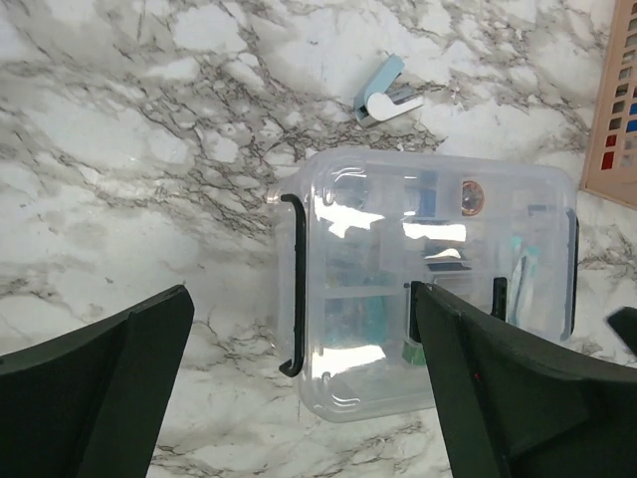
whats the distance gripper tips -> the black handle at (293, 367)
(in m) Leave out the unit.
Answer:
0.097
